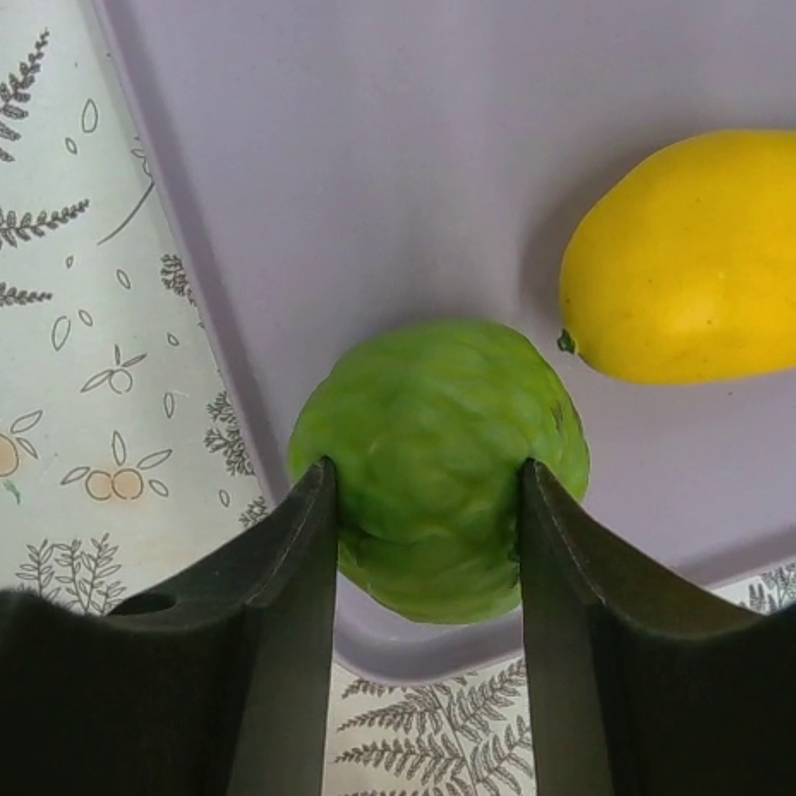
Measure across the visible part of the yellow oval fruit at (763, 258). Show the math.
Actual size ≈ 6.1 cm
Endpoints: (755, 131), (772, 372)
Size in the image = √((772 - 755)² + (372 - 131)²) = 242 px
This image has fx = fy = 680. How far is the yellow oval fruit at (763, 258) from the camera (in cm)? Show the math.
Depth = focal length · actual size / size in the image = 680 · 6.1 / 242 = 17.1 cm
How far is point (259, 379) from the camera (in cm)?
19.8
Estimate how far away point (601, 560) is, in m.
0.091
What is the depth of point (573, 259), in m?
0.170
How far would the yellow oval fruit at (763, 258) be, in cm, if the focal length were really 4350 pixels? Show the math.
Depth = focal length · actual size / size in the image = 4350 · 6.1 / 242 = 109.6 cm
